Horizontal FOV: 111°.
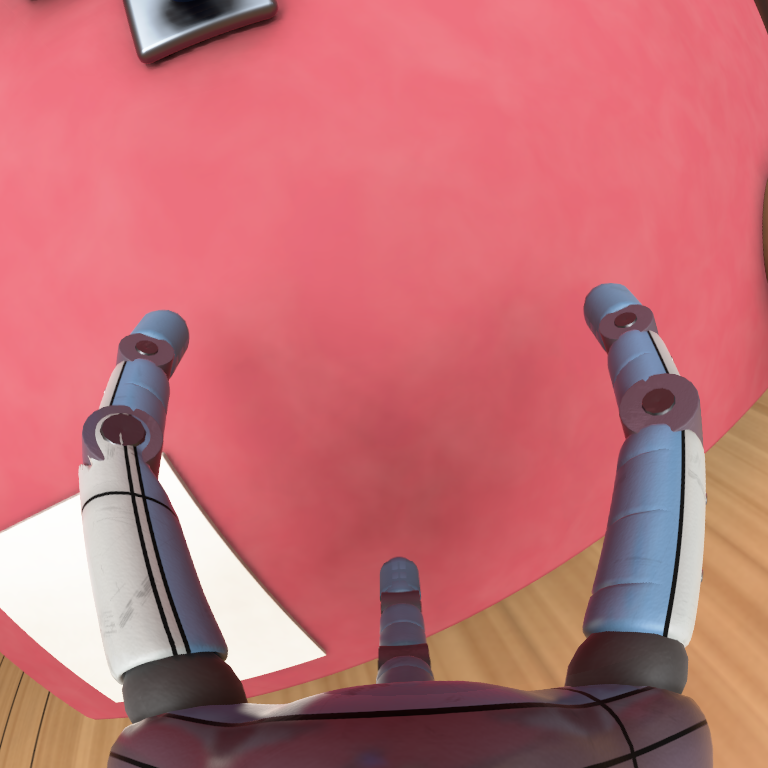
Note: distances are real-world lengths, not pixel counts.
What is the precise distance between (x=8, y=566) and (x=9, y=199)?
0.233 meters

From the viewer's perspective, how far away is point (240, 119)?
14.0cm

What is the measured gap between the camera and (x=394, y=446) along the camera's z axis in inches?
8.32

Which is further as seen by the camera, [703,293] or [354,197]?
[703,293]

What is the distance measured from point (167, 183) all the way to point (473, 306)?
0.160m

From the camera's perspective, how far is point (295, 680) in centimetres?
26.3

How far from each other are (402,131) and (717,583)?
49.6 centimetres

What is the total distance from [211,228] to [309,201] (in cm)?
4.5

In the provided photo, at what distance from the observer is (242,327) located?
17.1cm

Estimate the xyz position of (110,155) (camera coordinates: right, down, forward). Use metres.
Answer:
(-0.123, -0.103, 0.128)

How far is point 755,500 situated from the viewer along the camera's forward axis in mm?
330

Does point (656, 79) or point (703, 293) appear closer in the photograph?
point (656, 79)

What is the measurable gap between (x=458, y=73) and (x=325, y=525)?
0.256 metres

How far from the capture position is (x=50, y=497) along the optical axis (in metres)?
0.166

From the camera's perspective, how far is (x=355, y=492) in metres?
0.215

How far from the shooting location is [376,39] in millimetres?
140

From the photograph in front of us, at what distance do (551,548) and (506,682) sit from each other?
0.164 m

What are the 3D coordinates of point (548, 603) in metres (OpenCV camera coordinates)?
(0.182, 0.243, 0.366)

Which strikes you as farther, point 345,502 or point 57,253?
point 345,502

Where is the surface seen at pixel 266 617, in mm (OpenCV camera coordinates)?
(-78, 155, 224)

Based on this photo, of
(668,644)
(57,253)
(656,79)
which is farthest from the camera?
(656,79)

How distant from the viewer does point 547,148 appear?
0.179m

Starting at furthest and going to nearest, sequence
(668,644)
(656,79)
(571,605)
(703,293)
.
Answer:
(571,605)
(703,293)
(656,79)
(668,644)
